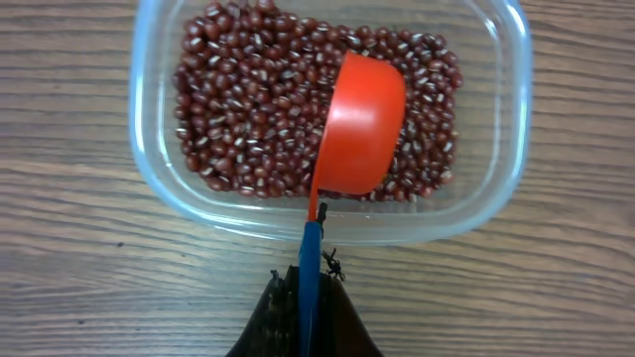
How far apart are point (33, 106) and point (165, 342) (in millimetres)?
162

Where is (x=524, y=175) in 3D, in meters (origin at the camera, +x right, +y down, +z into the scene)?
(0.135, -0.001, 0.207)

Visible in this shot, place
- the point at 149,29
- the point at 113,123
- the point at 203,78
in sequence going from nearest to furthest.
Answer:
the point at 149,29
the point at 203,78
the point at 113,123

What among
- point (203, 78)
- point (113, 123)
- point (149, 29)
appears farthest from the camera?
point (113, 123)

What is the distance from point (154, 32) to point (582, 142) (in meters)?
0.255

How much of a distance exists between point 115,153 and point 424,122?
0.588 ft

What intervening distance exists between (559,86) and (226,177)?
0.713 ft

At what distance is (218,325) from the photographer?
195mm

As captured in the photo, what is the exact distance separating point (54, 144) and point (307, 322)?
0.660ft

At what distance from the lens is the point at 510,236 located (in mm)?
206

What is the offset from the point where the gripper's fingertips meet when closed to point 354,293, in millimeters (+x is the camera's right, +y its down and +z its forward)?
(25, 37, 105)

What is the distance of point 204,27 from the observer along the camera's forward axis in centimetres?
15.2

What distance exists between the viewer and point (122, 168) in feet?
0.633

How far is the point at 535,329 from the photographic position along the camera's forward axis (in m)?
0.206

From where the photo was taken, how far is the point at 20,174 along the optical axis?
190 mm

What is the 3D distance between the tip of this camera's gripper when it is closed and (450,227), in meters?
0.069

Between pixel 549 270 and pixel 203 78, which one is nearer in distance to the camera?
pixel 203 78

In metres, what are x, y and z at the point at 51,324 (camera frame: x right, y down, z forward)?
(-0.157, 0.088, 0.190)

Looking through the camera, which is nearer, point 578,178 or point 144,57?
point 144,57

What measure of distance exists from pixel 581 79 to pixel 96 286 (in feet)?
1.092

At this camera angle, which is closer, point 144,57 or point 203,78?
point 144,57

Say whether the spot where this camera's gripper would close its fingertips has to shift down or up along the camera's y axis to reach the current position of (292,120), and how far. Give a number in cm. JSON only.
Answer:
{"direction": "up", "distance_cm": 6.2}

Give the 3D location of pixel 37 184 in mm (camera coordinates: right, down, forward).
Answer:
(-166, 5, 190)

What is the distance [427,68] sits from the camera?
168 millimetres

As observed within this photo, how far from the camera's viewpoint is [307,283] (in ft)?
0.258

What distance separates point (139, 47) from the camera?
121mm

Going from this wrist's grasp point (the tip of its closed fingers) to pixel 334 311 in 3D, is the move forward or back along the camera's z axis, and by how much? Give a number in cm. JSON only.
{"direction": "back", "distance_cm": 2.5}
